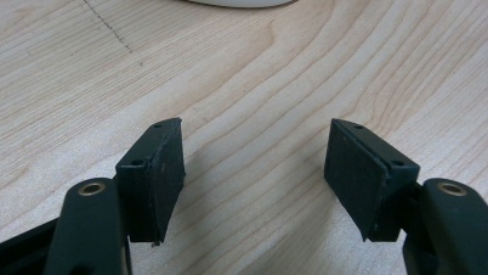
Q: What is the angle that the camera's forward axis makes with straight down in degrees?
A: 28
